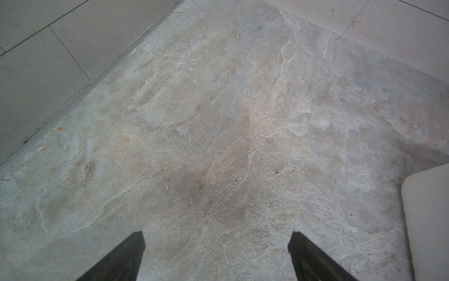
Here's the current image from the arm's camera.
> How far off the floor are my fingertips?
9.0 centimetres
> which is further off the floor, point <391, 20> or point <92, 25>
Point <391, 20>
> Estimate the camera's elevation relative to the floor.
19.6 centimetres
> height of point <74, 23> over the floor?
3.2 centimetres
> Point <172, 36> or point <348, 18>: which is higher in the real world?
Point <348, 18>
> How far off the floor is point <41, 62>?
1.9 centimetres
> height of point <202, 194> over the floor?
0.0 centimetres
